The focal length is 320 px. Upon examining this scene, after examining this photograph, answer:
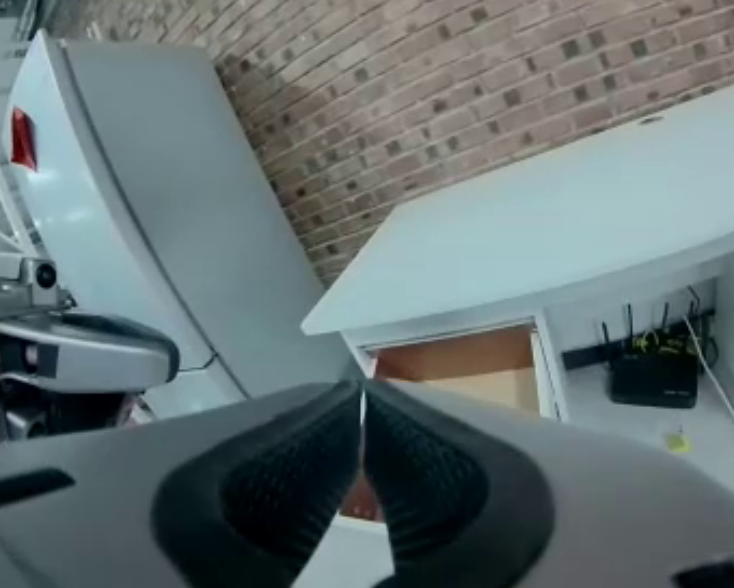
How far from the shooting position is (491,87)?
0.716m

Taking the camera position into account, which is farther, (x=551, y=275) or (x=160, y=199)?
(x=160, y=199)

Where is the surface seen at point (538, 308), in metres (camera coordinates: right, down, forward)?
(0.238, 0.027, 0.435)

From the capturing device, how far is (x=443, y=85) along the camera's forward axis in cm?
74.8

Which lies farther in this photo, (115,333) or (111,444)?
(115,333)

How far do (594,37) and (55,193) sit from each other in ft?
4.665

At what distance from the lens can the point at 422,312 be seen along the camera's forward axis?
1.390 feet

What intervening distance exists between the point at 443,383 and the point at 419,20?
885 mm

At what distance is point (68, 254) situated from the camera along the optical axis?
698mm

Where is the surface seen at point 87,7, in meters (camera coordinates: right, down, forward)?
(-1.386, -1.290, 0.875)

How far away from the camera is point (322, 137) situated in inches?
36.85

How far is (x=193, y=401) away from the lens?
822 millimetres

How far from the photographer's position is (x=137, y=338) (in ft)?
0.570

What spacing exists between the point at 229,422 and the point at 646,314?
1.175 meters

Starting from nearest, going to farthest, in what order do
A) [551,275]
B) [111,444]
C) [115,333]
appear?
[111,444]
[115,333]
[551,275]

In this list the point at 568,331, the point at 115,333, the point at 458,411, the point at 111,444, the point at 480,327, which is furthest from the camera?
the point at 568,331

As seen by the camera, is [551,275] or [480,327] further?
[480,327]

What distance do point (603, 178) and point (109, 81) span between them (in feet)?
3.547

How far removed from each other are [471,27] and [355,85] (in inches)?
14.51

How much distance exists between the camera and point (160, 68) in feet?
2.193

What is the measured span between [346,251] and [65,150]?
0.876 metres

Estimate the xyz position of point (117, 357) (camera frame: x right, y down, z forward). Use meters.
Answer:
(-0.131, 0.040, 0.153)

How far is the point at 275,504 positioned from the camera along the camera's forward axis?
77 mm
